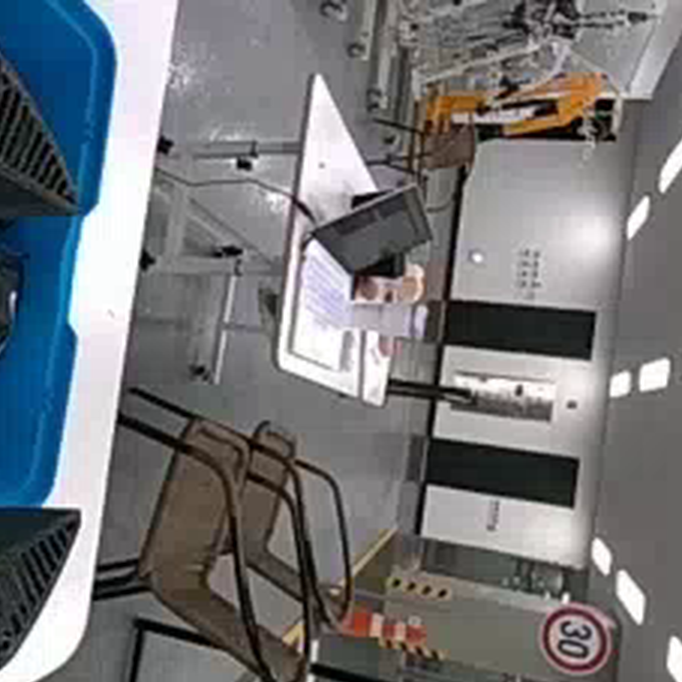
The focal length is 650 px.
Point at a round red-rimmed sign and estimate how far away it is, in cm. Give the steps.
Pixel: (575, 638)
Endpoints: (542, 639), (611, 639)
Span in pixels = 611 - 542 = 69 px
Actual span ≈ 45.1 cm
Distance from the camera = focal length × actual span / span in pixels = 650 × 45.1 / 69 = 424.9 cm
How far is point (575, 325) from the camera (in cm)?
826.9
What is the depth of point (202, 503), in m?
1.678
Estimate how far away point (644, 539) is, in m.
6.485
